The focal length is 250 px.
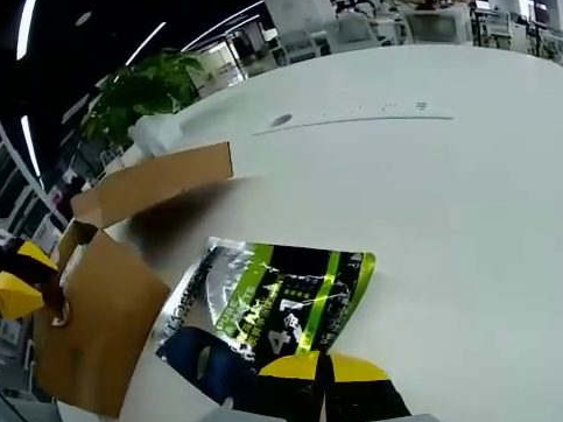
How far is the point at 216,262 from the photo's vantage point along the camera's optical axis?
0.193 metres

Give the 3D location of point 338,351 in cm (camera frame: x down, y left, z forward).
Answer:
(7.4, -2.8, 11.2)

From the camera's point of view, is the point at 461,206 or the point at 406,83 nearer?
the point at 461,206

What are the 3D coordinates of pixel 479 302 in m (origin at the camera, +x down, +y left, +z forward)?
(0.046, -0.103, 0.091)

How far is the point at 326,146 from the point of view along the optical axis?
26.3cm

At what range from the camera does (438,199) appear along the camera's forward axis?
150 millimetres

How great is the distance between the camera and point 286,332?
0.428 feet

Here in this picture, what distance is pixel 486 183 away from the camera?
139 mm

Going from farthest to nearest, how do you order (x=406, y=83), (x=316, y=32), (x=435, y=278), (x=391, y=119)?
(x=316, y=32), (x=406, y=83), (x=391, y=119), (x=435, y=278)

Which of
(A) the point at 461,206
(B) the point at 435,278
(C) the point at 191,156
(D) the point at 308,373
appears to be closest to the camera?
(D) the point at 308,373

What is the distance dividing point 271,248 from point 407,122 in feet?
0.669

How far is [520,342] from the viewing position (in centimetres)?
6.4

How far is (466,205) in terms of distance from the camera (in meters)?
0.136

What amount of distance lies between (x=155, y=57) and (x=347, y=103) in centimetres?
53.8

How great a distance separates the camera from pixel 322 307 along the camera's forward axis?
13.0 centimetres

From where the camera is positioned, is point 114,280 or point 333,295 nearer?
point 333,295

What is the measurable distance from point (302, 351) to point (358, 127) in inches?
9.62

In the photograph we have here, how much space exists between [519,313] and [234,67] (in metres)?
6.843

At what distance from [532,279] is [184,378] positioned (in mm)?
235

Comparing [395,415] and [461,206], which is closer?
[395,415]

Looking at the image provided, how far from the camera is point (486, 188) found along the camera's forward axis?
13.6 cm

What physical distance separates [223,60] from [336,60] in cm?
633.2

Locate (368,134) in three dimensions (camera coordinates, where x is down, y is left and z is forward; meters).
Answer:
(-0.086, -0.092, 0.248)
